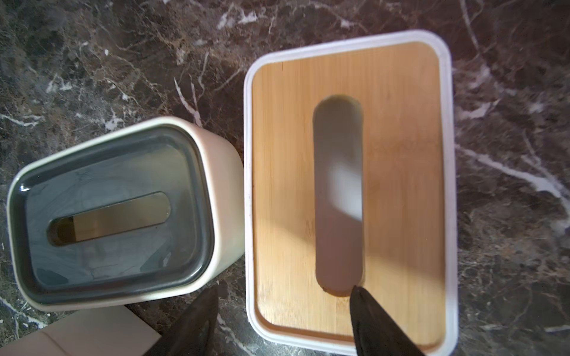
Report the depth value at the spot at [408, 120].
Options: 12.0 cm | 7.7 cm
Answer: 12.0 cm
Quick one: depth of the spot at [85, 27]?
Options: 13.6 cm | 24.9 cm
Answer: 24.9 cm
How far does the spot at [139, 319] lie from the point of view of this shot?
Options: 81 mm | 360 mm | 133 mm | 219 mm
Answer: 219 mm
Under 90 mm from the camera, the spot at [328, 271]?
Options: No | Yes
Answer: No
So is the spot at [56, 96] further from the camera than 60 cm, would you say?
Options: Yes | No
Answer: No
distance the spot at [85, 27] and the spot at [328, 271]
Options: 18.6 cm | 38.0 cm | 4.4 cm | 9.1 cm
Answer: 38.0 cm
